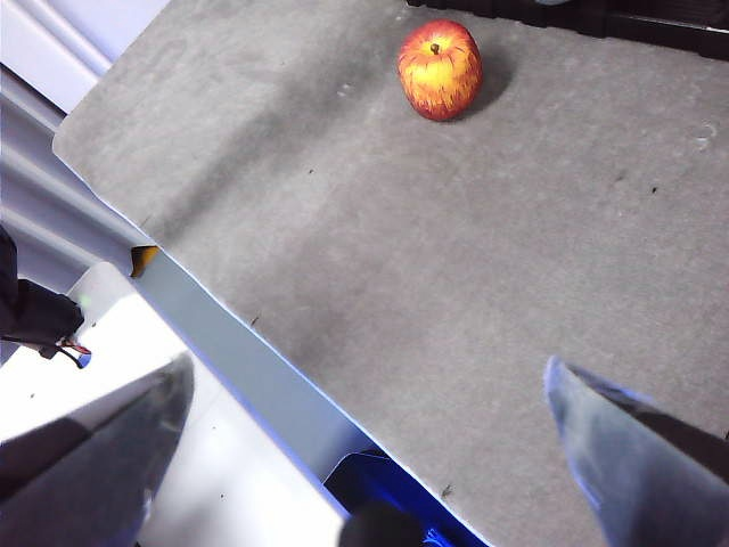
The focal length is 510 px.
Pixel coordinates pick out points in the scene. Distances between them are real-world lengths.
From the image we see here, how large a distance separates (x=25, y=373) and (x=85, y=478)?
0.563m

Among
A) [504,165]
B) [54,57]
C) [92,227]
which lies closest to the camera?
[504,165]

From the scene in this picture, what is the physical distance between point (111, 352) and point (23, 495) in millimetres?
481

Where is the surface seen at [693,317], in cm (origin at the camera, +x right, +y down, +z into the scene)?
(19.2, 2.7, 31.1)

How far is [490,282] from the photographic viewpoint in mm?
374

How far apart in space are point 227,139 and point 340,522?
418mm

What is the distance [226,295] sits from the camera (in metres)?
0.475

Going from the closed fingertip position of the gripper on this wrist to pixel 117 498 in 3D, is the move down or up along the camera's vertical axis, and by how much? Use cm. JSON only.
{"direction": "down", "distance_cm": 1.7}

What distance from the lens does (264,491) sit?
1.232 ft

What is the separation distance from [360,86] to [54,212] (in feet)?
4.192

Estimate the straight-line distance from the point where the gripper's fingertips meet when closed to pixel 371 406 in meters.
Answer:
0.247

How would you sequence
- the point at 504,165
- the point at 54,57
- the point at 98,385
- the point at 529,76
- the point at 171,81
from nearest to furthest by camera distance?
the point at 504,165 → the point at 529,76 → the point at 98,385 → the point at 171,81 → the point at 54,57

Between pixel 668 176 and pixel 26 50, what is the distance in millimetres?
1408

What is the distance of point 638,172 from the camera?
14.37 inches

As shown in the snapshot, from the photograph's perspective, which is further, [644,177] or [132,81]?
[132,81]

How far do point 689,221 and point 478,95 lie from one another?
20.6cm

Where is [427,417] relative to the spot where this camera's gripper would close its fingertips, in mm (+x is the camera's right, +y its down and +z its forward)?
(37, 74, 217)

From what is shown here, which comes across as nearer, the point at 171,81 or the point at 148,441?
the point at 148,441

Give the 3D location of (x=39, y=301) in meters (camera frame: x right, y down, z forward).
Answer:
(-0.326, 0.029, 0.504)

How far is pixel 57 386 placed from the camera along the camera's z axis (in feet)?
1.694

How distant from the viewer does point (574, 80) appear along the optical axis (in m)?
0.422

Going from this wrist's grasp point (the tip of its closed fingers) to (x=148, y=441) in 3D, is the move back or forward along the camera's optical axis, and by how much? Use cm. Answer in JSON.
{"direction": "back", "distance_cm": 2.7}

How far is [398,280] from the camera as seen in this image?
0.407m

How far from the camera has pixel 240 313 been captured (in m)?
0.458

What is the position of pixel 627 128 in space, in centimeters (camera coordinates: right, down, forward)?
(18.8, -10.7, 38.4)

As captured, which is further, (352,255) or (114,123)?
(114,123)

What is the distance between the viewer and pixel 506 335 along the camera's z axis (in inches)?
13.86
